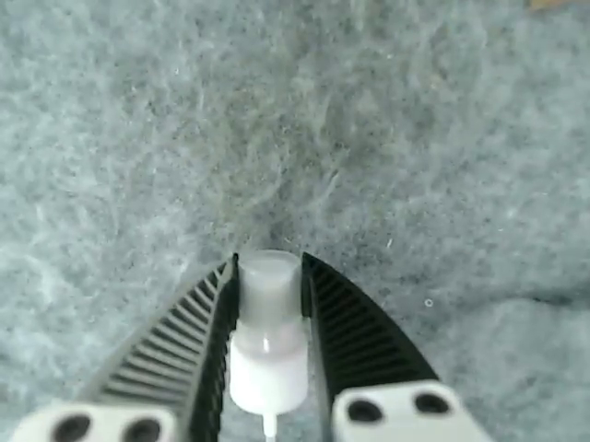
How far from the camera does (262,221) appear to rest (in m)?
0.127

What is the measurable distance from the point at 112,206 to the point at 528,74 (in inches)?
4.97

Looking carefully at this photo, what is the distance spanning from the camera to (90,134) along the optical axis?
12.2 cm

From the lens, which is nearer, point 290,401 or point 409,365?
point 409,365

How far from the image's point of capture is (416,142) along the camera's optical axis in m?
0.121

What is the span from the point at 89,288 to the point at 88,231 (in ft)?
0.063

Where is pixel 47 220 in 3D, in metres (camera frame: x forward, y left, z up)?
(0.129, 0.076, 0.001)

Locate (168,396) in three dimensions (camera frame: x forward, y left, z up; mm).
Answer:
(79, 24, -33)

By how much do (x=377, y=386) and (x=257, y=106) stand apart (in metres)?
0.080

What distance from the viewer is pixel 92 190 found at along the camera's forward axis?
0.126 m

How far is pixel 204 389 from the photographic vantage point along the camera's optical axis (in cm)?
8.3

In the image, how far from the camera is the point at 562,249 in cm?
12.8

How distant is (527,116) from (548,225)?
34 millimetres

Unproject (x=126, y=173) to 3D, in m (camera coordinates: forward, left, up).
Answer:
(0.124, 0.050, 0.015)

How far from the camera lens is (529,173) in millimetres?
123

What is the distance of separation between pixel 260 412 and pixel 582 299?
0.107 meters

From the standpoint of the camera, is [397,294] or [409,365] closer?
[409,365]

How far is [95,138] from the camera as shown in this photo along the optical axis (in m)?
0.122

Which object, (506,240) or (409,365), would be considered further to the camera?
(506,240)

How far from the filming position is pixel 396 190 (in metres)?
0.125

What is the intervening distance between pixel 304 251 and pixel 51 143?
0.082 meters
